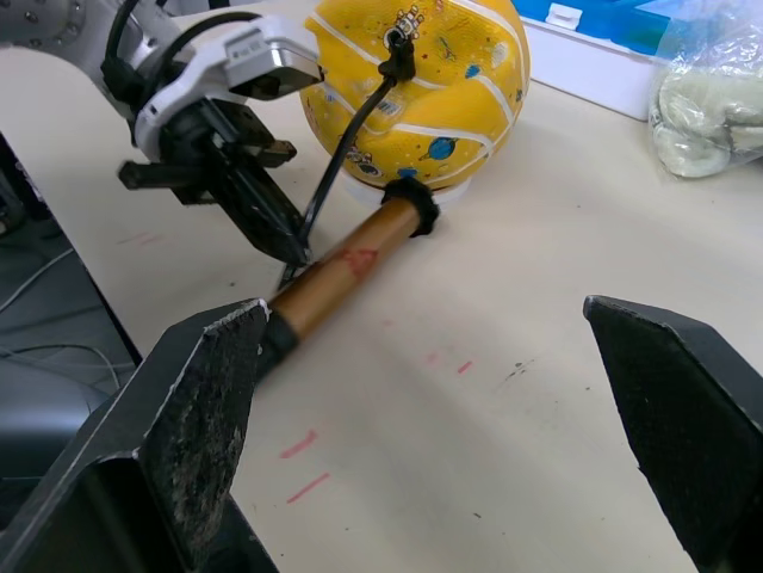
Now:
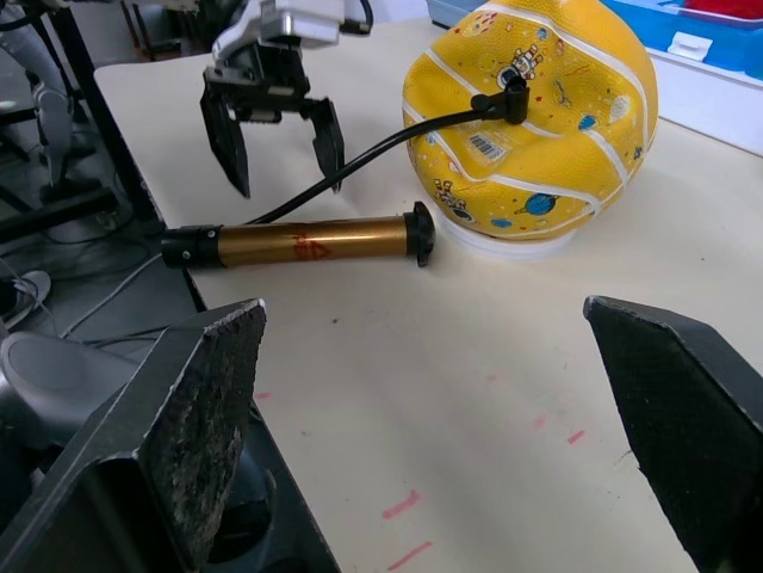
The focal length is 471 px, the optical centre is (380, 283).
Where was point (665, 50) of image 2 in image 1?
[543, 20]
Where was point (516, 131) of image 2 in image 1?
[408, 87]
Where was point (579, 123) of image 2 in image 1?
[466, 73]
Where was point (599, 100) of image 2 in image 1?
[480, 50]
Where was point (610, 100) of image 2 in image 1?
[491, 48]
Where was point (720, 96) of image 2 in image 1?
[594, 60]
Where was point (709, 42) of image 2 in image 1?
[580, 12]
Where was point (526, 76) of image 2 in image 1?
[410, 37]
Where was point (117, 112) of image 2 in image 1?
out of view
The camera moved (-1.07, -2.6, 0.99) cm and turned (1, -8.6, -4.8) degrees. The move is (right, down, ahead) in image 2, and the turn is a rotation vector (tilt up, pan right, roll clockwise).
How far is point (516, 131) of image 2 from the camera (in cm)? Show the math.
In image 1: (408, 87)
Lens distortion: small
Corrected for the turn = (408, 87) rotated by (-1, 8.6, 4.8) degrees = (496, 98)
Shift in y = 98 − 131 = -33 px
Pixels from centre = 98 − 283 = -185 px
Depth = (focal length × move down − pixels from centre × move ahead) ÷ shift = (471 × (-2.6) − (-185) × 0.99) ÷ (-33) = (-1224.6 − (-183.15)) ÷ (-33) = -1041.45 ÷ (-33) = 31.6 cm
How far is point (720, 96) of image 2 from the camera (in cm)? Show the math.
In image 1: (594, 60)
Lens distortion: small
Corrected for the turn = (594, 60) rotated by (-1, 8.6, 4.8) degrees = (704, 74)
Shift in y = 74 − 96 = -22 px
Pixels from centre = 74 − 283 = -209 px
Depth = (focal length × move down − pixels from centre × move ahead) ÷ shift = (471 × (-2.6) − (-209) × 0.99) ÷ (-22) = (-1224.6 − (-206.91)) ÷ (-22) = -1017.69 ÷ (-22) = 46.3 cm
